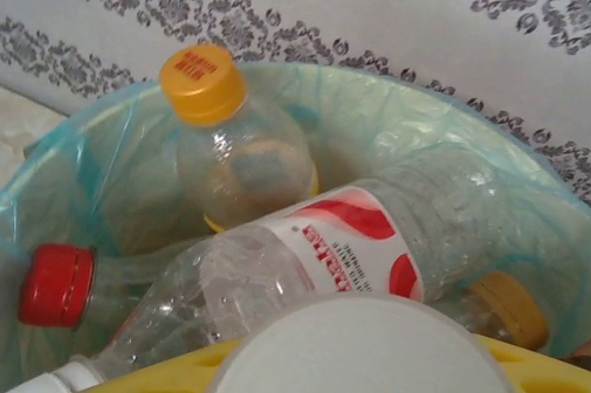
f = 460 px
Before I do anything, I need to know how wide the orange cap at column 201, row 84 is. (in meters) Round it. 0.03 meters
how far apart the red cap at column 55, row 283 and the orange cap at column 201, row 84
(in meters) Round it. 0.09 meters
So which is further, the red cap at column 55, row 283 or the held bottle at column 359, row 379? the red cap
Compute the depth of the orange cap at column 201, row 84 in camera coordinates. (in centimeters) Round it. 17 centimeters
